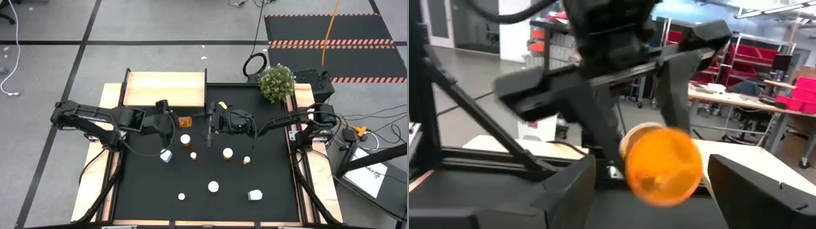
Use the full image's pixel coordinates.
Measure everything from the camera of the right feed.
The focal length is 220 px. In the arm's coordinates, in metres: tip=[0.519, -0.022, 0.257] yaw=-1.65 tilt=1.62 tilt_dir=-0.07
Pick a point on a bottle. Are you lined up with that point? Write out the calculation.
Bottle: pixel (662, 167)
Spot straight below the gripper: (647, 182)
Gap right in the image ≈ 0.007 m
Gap up in the image ≈ 0.006 m
Image right, in the arm's axes = (cos(yaw), sin(yaw)) = (cos(-1.65), sin(-1.65)) = (-0.079, -0.997)
Image up, in the arm's axes = (-sin(yaw), cos(yaw)) = (0.997, -0.079)
Move = gap right * image right + gap up * image up = 0.007 * (-0.079, -0.997) + 0.006 * (0.997, -0.079) = (0.005, -0.007) m
New position = tip + move = (0.519, -0.022) + (0.005, -0.007) = (0.524, -0.029) m
Distance to move = sqrt(0.005^2 + (-0.007)^2) = 0.009 m
Lined up (within 0.02 m)? 0.009 < 0.02, so yes
